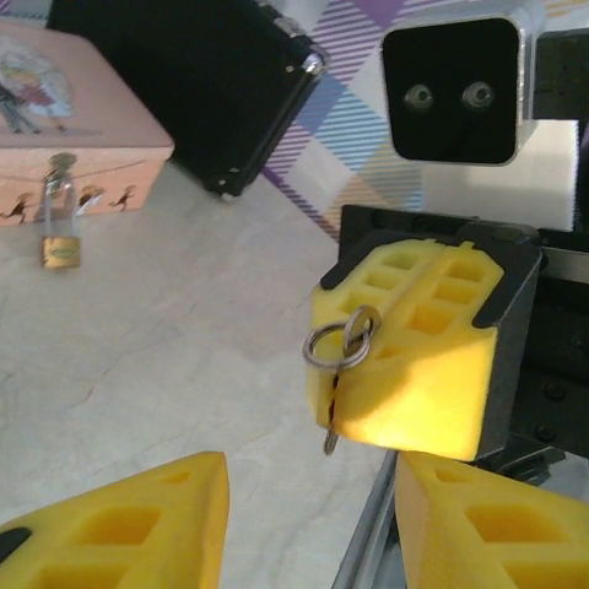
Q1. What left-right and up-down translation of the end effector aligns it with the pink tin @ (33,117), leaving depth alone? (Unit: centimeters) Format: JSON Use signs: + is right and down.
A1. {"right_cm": -22.4, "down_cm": -3.3}

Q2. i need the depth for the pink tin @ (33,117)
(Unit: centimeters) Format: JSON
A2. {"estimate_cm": 39.0}

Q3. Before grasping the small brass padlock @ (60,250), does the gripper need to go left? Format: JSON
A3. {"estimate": true}

